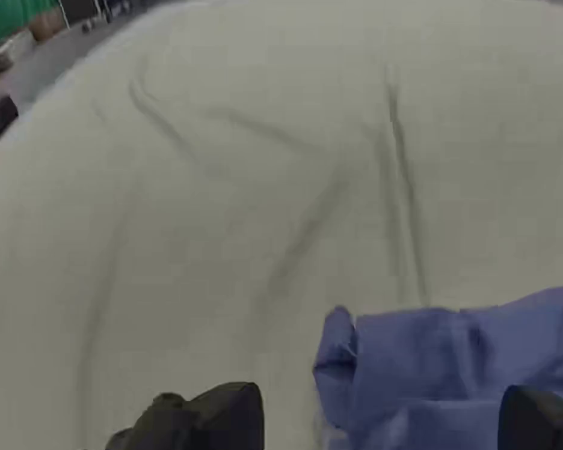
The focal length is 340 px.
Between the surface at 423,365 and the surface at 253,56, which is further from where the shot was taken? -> The surface at 253,56.
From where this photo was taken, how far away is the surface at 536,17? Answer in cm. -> Approximately 62.2 cm.
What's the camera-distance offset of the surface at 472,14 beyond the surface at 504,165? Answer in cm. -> Approximately 33.2 cm.
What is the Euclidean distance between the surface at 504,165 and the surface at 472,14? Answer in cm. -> Approximately 59.2 cm.
